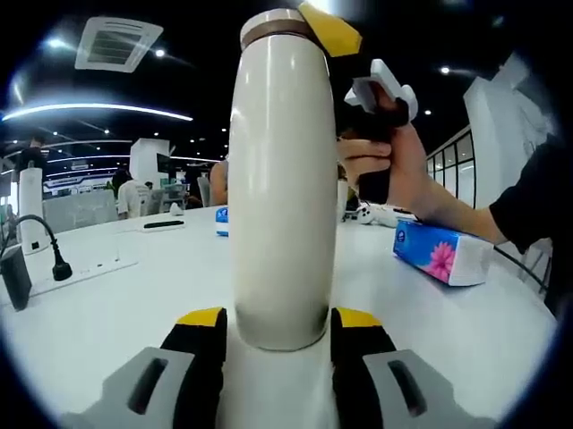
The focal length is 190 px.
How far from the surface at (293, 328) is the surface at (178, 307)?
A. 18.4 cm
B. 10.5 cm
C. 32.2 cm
B
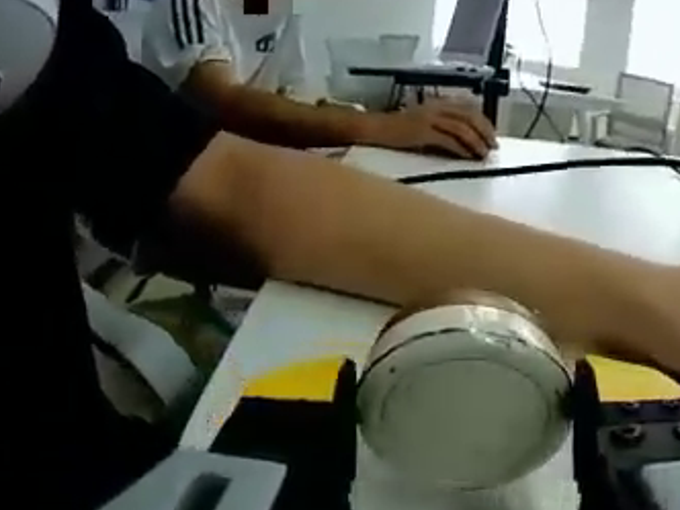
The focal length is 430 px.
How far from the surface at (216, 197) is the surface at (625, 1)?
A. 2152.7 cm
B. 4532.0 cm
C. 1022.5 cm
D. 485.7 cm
D
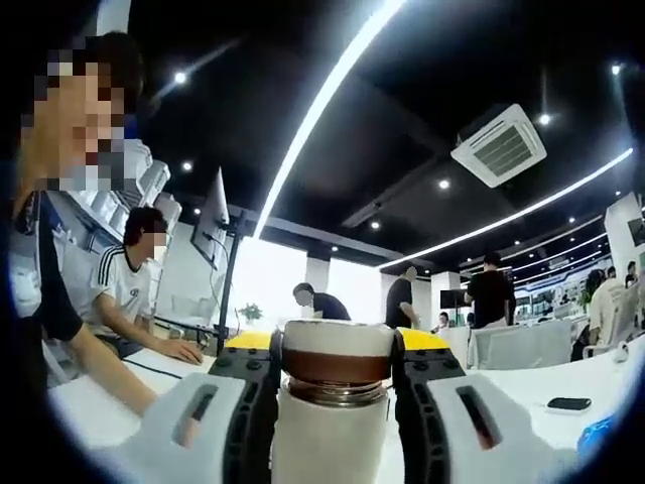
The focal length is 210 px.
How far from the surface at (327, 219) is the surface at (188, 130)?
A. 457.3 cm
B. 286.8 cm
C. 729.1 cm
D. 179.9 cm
B
